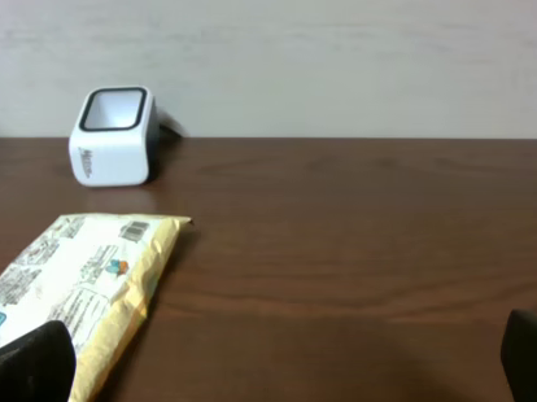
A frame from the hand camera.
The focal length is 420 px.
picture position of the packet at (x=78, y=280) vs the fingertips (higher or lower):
higher
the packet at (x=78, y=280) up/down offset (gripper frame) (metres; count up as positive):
-0.104
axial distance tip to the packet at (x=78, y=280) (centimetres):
17.7
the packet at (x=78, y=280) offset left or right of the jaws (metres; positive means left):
0.146
